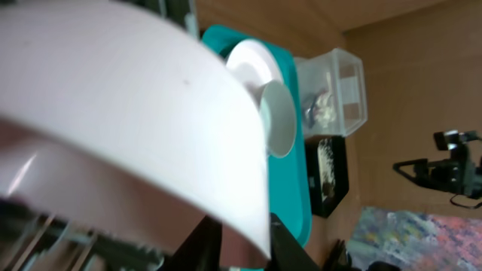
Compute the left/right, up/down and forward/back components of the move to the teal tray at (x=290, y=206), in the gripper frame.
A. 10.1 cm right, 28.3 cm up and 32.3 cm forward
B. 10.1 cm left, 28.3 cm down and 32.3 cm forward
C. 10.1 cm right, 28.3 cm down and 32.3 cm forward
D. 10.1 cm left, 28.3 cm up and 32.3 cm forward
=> C
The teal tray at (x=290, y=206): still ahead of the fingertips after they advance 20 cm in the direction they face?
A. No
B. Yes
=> B
